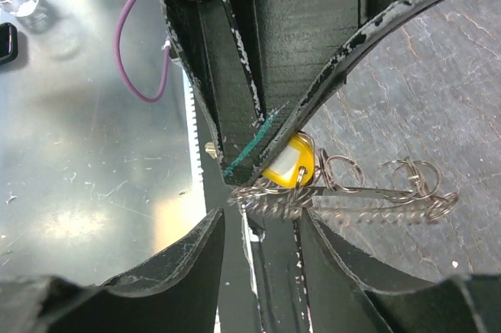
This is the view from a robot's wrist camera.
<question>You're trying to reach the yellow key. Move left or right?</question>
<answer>Right.</answer>
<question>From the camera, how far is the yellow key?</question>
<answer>Approximately 128 millimetres.</answer>
